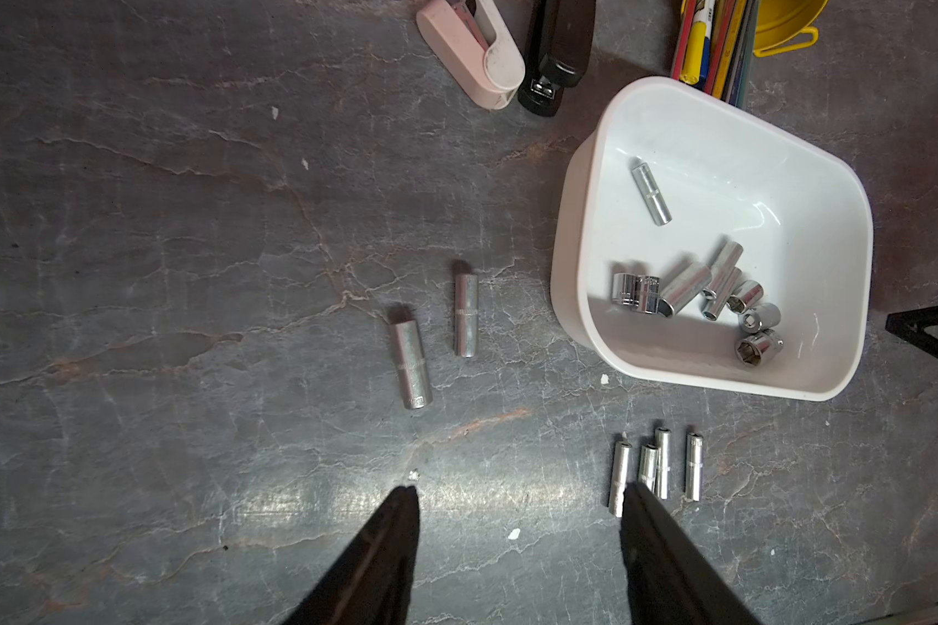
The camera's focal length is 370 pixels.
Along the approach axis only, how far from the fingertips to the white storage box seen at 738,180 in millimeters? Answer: about 240mm
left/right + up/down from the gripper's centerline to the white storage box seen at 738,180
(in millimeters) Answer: right: 176mm and up: 29mm
